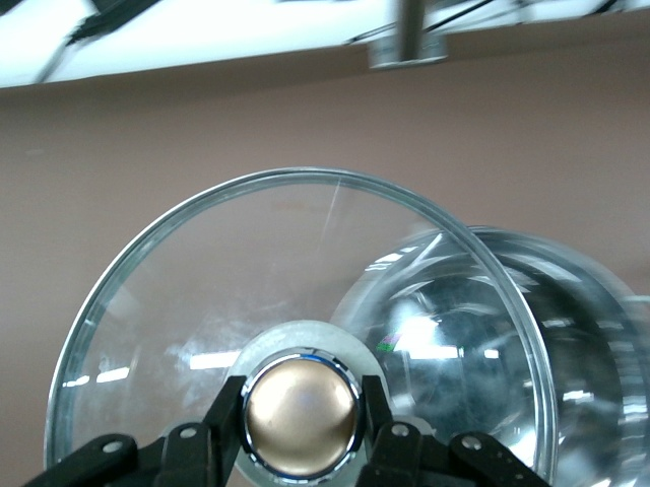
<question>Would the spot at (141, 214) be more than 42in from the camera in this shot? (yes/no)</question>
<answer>No</answer>
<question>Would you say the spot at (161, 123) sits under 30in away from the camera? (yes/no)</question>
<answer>Yes</answer>
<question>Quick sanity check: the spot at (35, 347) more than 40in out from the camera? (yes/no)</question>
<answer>No</answer>
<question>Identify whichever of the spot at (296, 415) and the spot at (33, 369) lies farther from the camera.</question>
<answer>spot at (33, 369)</answer>
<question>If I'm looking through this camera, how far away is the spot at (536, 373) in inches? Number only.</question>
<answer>6.7</answer>
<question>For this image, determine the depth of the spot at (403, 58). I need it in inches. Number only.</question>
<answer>18.9</answer>
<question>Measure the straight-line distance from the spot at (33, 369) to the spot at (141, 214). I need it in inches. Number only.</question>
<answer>8.9</answer>
